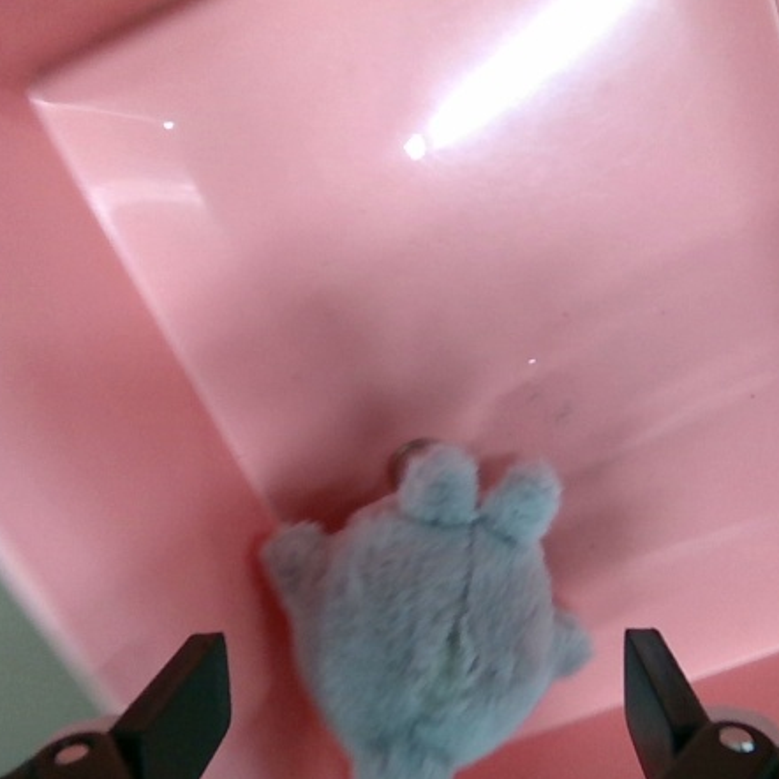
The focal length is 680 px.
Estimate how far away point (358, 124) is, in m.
0.21
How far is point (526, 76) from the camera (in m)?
0.21
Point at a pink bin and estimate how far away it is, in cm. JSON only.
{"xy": [672, 233], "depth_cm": 22.2}
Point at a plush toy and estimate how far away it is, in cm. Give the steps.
Location: (434, 638)
Opposite edges: (301, 674), (548, 591)
Size in pixels = sqrt((548 - 301)^2 + (674 - 591)^2) = 261 px
Real size ≈ 8.1 cm
Distance = focal length * real size / size in pixels = 680 * 8.1 / 261 = 21.1 cm
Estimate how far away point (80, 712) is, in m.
0.28
